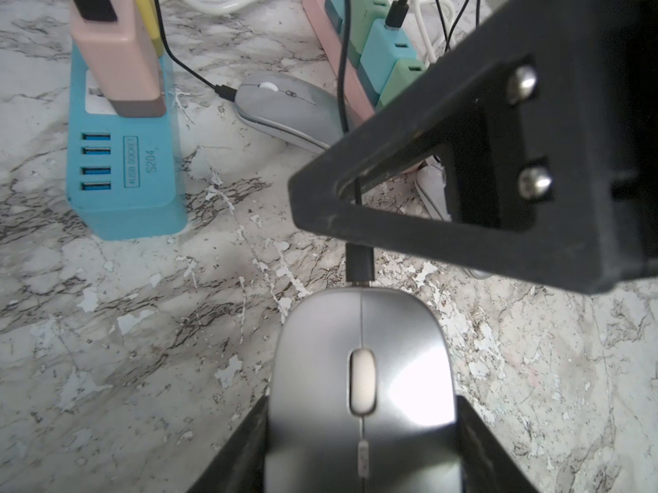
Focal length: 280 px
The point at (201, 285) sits 7 inches from the camera.
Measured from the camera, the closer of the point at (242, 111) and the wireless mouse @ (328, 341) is the wireless mouse @ (328, 341).
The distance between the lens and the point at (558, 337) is 9 inches.
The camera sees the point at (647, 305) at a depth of 11 inches.
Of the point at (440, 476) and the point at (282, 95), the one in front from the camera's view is the point at (440, 476).
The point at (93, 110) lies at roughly 7 inches from the camera.
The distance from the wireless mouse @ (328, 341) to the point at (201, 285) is 5 inches.
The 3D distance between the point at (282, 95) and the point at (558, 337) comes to 13 inches.
